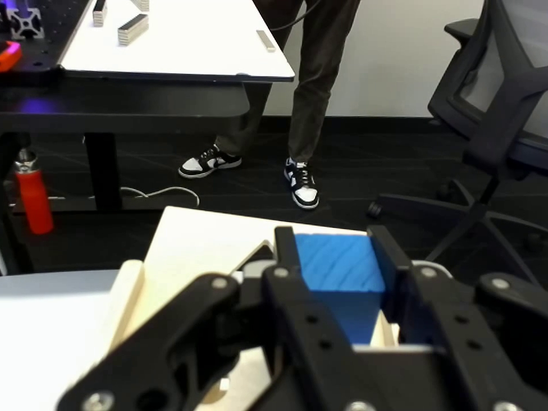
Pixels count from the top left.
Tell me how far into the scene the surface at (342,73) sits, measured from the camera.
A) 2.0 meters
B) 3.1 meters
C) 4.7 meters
A)
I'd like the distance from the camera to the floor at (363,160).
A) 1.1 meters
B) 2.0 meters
B)
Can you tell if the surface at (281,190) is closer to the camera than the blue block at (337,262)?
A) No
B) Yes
A)
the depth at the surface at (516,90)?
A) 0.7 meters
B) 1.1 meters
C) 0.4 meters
B)
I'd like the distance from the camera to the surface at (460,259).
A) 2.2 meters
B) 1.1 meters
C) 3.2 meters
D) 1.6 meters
D)
